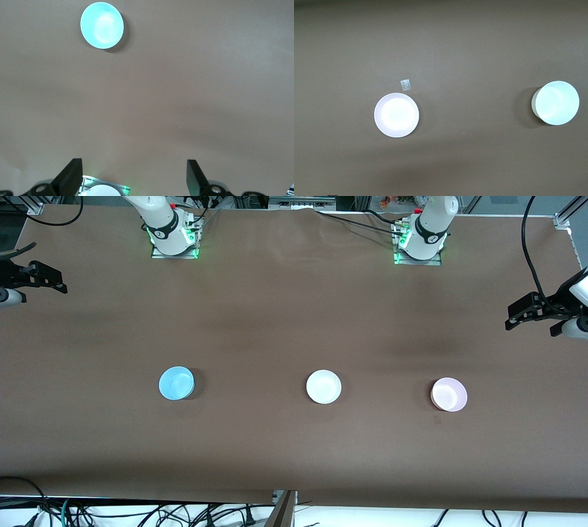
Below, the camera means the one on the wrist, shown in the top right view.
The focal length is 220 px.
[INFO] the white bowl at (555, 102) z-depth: 60.9 cm
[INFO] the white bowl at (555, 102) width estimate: 12.5 cm
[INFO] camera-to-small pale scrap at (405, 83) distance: 61.3 cm
